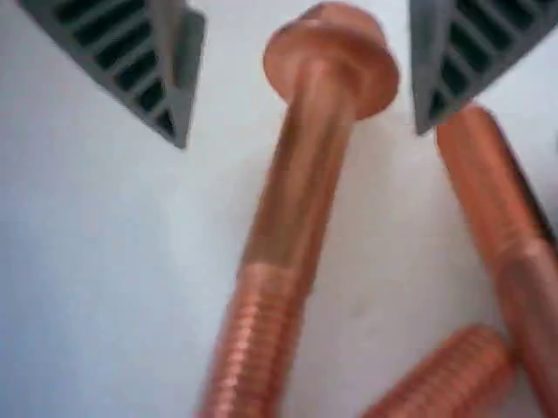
Question: Camera-to-white mat @ (105,288) range?
A: 0.16 m B: 0.10 m
Answer: A: 0.16 m

Question: I'm trying to tell which is farther from the camera, pixel (214,276) or pixel (180,205).
A: pixel (180,205) B: pixel (214,276)
Answer: B: pixel (214,276)

Question: Distance of pixel (522,146) relative to the white mat @ (105,288)?
A: 0.16 m B: 0.08 m C: 0.32 m
Answer: A: 0.16 m

